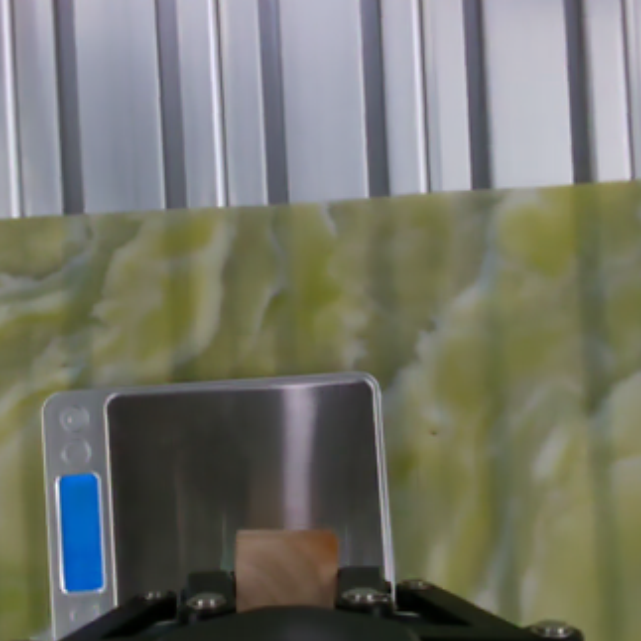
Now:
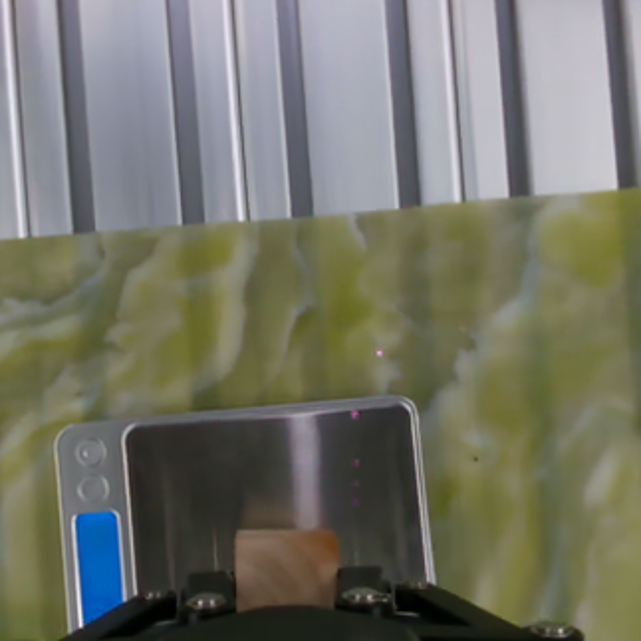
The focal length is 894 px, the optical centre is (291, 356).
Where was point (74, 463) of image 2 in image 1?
[59, 428]
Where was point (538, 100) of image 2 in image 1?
[501, 100]
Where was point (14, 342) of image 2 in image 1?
[6, 315]
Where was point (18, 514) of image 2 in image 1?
[6, 476]
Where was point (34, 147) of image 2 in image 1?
[29, 134]
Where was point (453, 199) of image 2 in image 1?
[419, 190]
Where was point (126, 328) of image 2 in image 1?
[110, 304]
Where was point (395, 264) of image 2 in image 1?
[364, 251]
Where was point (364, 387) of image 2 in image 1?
[331, 364]
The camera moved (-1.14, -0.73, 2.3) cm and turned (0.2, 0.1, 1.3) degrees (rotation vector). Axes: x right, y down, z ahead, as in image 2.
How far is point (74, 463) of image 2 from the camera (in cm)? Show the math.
Match in image 1: (59, 428)
Lens distortion: small
Corrected for the turn = (59, 428) rotated by (-0.2, -0.1, -1.3) degrees = (59, 436)
Parallax in y = 436 - 463 = -27 px
Pixels from centre = 436 - 356 = 80 px
Depth = (focal length * move down - pixels from centre * move ahead) / parallax = (894 * (-0.73) - 80 * 2.3) / (-27) = (-652.62 - 184) / (-27) = -836.62 / (-27) = 31.0 cm
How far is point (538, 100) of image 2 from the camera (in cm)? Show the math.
Match in image 1: (501, 100)
Lens distortion: small
Corrected for the turn = (501, 100) rotated by (-0.2, -0.1, -1.3) degrees = (493, 99)
Parallax in x = 493 - 538 = -45 px
Pixels from centre = 493 - 291 = 202 px
Depth = (focal length * move right - pixels from centre * move ahead) / parallax = (894 * (-1.14) - 202 * 2.3) / (-45) = (-1019.16 - 464.6) / (-45) = -1483.76 / (-45) = 33.0 cm
